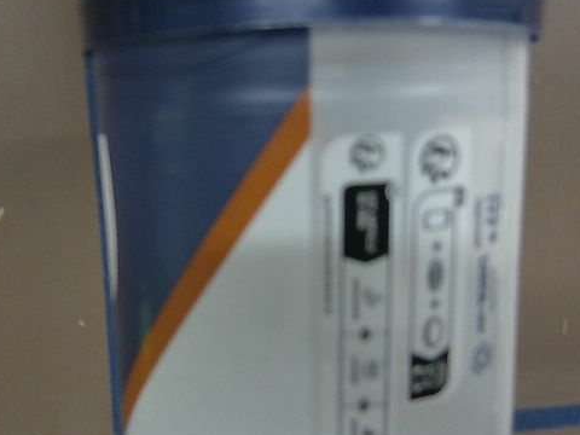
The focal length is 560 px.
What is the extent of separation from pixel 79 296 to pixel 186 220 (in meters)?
0.139

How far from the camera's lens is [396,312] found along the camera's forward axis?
0.086 m

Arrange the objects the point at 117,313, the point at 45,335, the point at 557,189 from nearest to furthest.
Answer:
the point at 117,313 → the point at 45,335 → the point at 557,189

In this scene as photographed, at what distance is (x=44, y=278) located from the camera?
0.199 m

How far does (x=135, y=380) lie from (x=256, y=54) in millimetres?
55

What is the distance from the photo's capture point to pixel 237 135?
78 mm

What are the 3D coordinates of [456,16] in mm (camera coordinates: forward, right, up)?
(83, 24, 29)

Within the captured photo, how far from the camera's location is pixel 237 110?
0.077 meters

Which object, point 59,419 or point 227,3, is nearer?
point 227,3

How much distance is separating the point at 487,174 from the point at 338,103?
3.5 centimetres

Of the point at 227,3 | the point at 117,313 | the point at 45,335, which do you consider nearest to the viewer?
the point at 227,3

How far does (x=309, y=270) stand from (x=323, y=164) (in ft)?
0.050

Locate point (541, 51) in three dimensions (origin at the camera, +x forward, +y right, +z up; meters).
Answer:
(0.223, 0.098, 0.065)

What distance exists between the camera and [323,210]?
8.0 centimetres

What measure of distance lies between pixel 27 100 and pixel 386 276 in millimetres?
157

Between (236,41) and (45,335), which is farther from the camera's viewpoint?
(45,335)

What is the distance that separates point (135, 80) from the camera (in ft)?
0.269

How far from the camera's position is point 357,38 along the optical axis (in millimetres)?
77

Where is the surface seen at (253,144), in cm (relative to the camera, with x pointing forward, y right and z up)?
(7.8, -0.5, 1.0)

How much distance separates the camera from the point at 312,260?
8.1cm

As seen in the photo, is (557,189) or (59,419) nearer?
(59,419)

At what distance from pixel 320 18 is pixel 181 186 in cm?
3.0

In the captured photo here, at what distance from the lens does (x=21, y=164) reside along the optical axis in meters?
0.191
